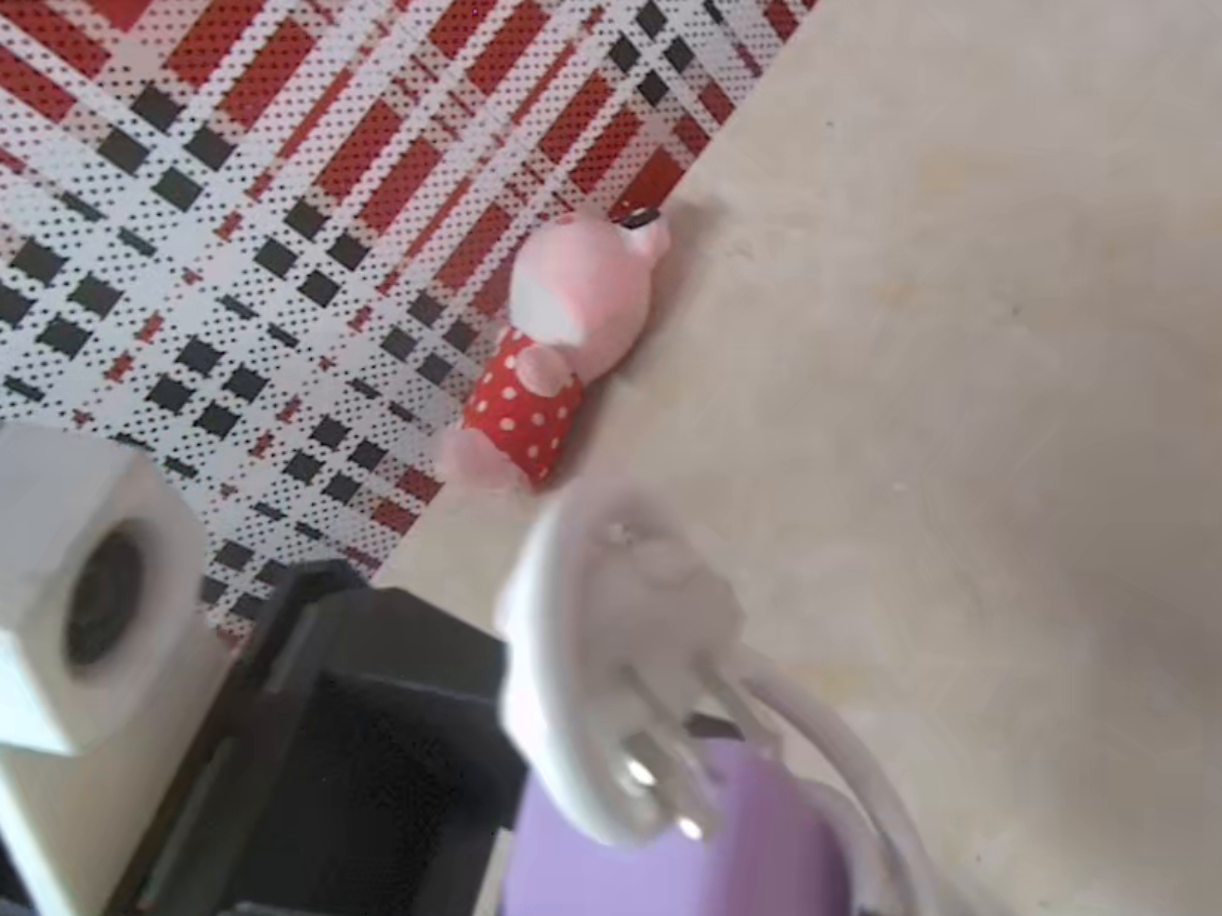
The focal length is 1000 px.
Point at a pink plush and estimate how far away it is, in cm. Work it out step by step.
Location: (584, 267)
Opposite edges: (501, 488), (607, 221)
Size in the image = √((607 - 501)² + (488 - 221)²) = 287 px
Real size ≈ 17.1 cm
Distance = focal length · real size / size in the image = 1000 · 17.1 / 287 = 59.6 cm
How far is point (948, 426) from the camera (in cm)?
50.0
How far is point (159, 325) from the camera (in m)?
0.647
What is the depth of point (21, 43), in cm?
54.8
